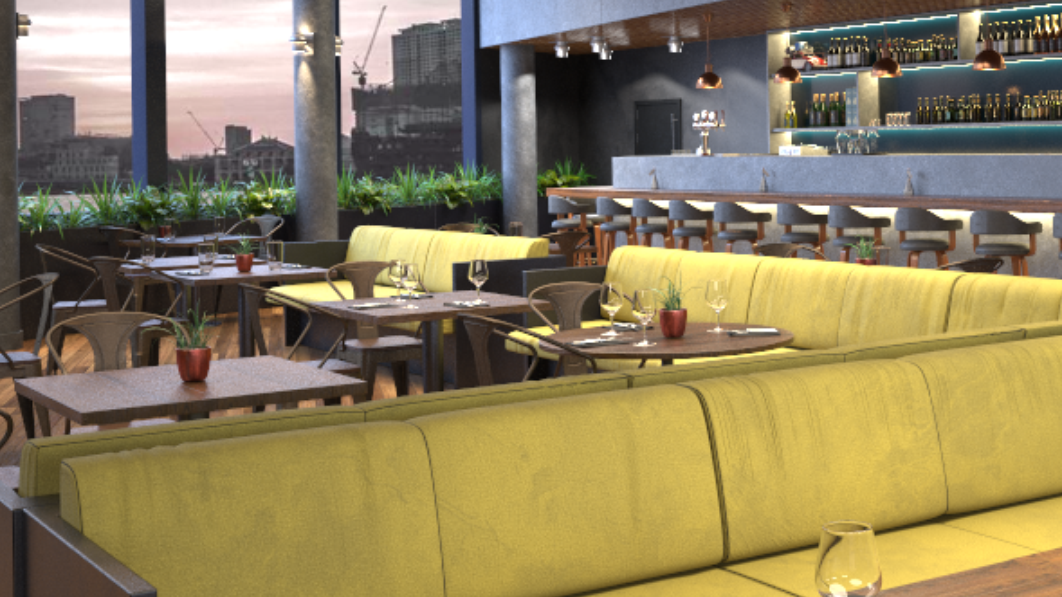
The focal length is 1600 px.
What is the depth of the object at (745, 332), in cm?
635.6
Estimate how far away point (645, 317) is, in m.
6.05
